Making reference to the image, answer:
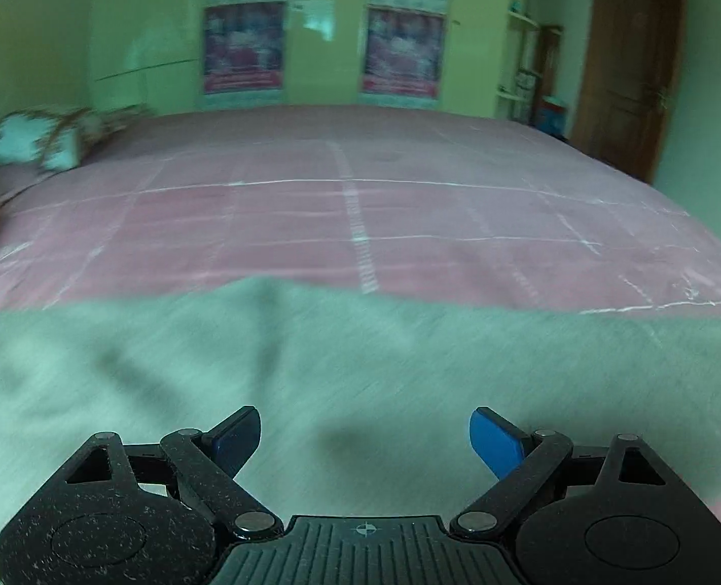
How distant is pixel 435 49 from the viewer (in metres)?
1.574

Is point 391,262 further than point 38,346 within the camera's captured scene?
Yes

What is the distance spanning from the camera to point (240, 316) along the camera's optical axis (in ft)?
0.808

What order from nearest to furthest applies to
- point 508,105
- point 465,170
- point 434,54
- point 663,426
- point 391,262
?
point 663,426, point 391,262, point 465,170, point 434,54, point 508,105

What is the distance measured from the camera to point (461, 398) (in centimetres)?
20.5

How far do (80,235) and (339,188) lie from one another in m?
0.340

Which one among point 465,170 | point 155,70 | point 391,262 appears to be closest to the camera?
point 391,262

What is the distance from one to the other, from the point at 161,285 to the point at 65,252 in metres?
0.184

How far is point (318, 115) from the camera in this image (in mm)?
974

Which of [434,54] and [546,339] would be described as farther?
[434,54]

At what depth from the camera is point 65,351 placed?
0.672ft

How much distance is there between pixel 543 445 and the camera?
0.088 metres

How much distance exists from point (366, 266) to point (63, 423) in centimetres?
27.3

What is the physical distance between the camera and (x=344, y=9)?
139.9cm

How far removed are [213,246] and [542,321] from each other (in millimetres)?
306

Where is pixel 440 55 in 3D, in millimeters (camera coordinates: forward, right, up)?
(1594, 384, 1178)

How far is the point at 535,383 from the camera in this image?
0.215m

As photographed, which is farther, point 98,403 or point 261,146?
point 261,146

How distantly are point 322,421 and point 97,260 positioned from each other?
1.032ft

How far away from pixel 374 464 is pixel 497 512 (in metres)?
0.116

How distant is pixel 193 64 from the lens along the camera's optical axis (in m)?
1.407

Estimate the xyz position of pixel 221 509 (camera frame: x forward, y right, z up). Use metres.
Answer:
(0.062, -0.028, -0.042)

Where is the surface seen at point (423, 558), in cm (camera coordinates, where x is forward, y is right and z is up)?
(5.0, 1.0, -4.3)
